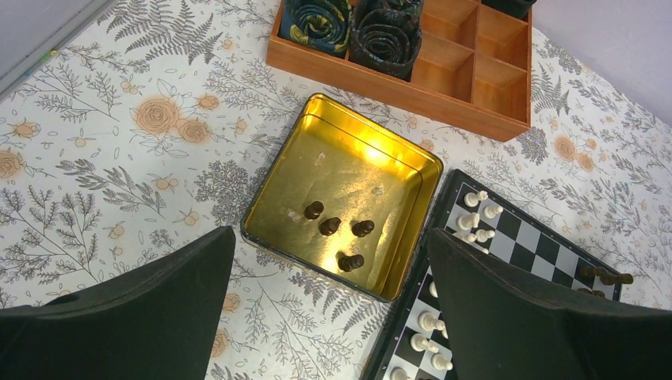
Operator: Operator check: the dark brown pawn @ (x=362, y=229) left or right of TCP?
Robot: right
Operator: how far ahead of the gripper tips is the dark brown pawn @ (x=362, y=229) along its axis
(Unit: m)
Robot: ~0.123 metres
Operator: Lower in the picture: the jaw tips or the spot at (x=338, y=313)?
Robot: the spot at (x=338, y=313)
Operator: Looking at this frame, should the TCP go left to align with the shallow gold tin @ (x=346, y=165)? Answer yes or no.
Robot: no
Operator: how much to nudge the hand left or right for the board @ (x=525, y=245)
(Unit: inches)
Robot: right 9.5 inches
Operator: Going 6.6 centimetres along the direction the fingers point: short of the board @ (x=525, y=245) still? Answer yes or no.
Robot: yes
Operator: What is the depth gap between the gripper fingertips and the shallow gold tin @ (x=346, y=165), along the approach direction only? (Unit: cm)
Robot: ~20.5 centimetres
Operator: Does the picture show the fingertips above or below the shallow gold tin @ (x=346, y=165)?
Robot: below
